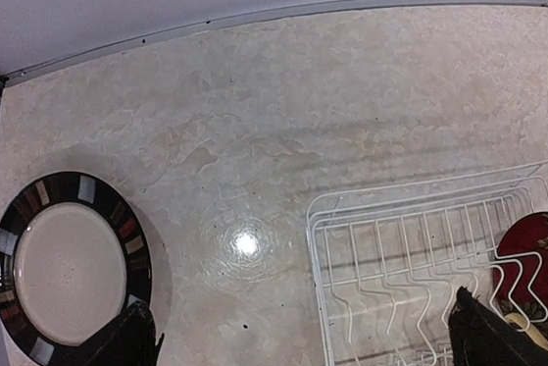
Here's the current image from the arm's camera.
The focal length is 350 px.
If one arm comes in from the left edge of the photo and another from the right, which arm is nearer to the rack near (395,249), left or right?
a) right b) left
a)
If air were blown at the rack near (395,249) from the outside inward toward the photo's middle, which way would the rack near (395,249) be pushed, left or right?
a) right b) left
b)
